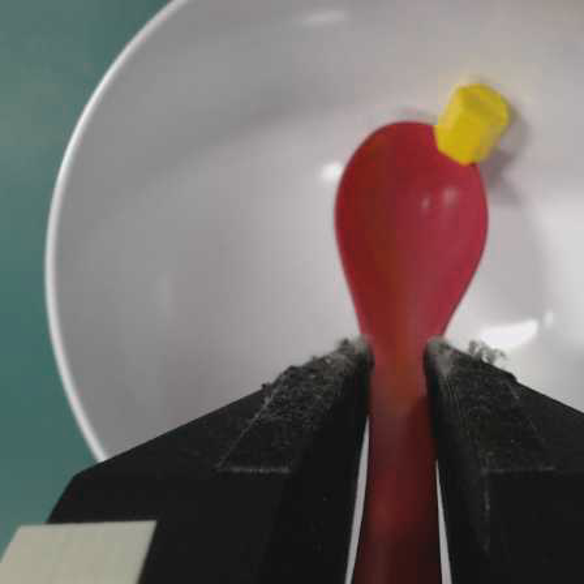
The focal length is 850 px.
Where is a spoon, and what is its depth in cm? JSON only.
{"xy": [411, 248], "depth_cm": 18.6}
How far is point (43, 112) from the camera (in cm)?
25.7
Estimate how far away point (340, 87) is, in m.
0.23
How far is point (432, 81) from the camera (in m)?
0.22
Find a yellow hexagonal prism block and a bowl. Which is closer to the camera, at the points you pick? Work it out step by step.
Yellow hexagonal prism block: pixel (471, 123), depth ≈ 19.8 cm
Bowl: pixel (170, 262), depth ≈ 22.0 cm
Depths: 19.8 < 22.0
Closer to the camera: yellow hexagonal prism block
